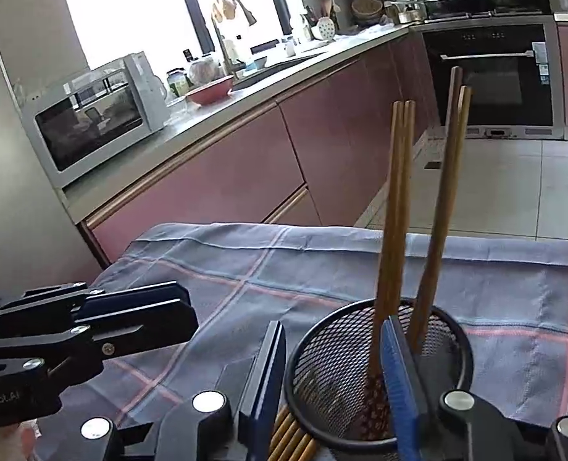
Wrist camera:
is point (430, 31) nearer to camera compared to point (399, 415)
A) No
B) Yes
A
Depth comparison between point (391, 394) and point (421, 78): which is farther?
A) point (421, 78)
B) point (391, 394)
A
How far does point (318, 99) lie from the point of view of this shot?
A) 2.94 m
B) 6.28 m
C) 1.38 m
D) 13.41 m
C
